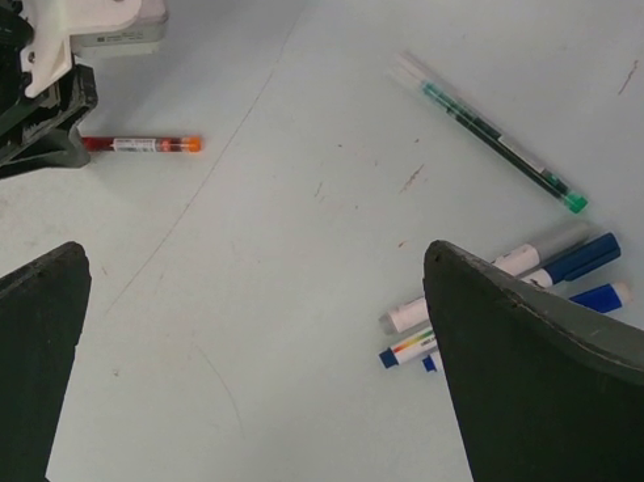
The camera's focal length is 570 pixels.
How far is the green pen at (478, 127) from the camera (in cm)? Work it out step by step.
Real size ≈ 13.8 cm
Endpoints: (397, 62), (581, 209)
Size in pixels = √((581 - 397)² + (209 - 62)²) = 236 px
Distance from the camera = focal length × real size / size in pixels = 570 × 13.8 / 236 = 33.3 cm
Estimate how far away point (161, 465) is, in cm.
31.8
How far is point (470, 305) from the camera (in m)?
0.116
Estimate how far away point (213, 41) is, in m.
0.396
